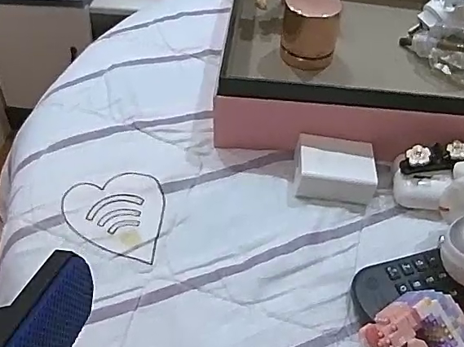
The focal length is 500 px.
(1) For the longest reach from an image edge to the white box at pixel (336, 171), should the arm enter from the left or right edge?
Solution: left
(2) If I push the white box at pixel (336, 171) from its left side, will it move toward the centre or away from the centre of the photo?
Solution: away from the centre
